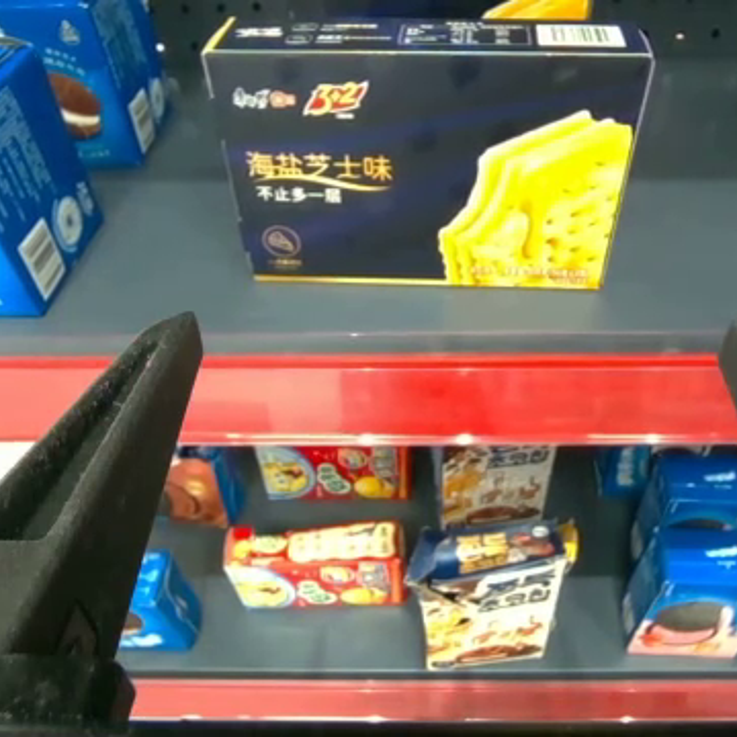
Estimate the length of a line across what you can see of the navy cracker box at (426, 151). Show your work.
Physical span ≈ 16.3 cm
Edge pixels: (223, 146), (631, 157)
Apparent span = √((631 − 223)² + (157 − 146)²) = 408 px
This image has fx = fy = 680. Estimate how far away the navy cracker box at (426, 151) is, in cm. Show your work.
Distance from the camera = focal length × physical span ÷ apparent span = 680 × 16.3 ÷ 408 = 27.2 cm
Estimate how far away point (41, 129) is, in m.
0.30
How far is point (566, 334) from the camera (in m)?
0.30
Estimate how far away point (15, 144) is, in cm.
27.8
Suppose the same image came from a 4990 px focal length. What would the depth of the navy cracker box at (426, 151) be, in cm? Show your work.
Distance from the camera = focal length × physical span ÷ apparent span = 4990 × 16.3 ÷ 408 = 199.4 cm
